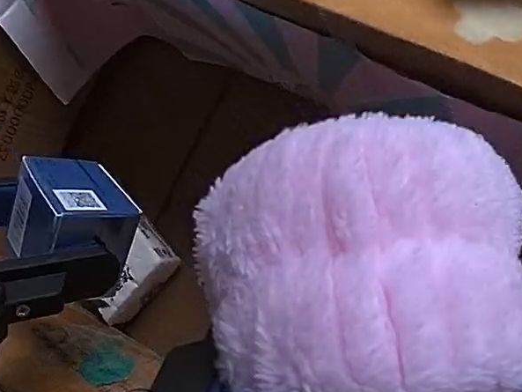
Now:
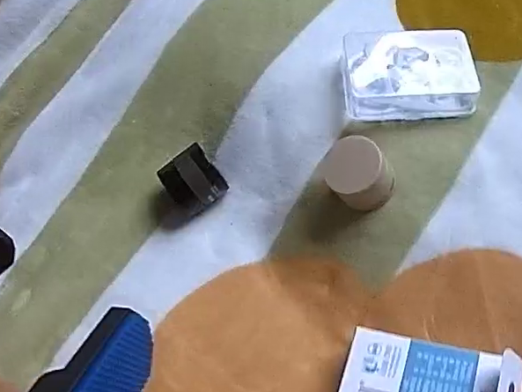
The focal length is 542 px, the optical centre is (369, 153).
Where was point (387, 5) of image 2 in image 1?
out of view
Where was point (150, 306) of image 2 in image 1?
out of view
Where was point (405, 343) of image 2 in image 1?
out of view
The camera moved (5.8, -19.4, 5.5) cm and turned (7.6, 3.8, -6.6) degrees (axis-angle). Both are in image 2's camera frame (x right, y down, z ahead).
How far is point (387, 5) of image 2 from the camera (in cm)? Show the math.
Match in image 1: out of view, so can't triangulate
Depth ≈ 35.5 cm
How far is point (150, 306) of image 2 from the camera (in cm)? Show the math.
Match in image 1: out of view, so can't triangulate
Depth ≈ 28.0 cm
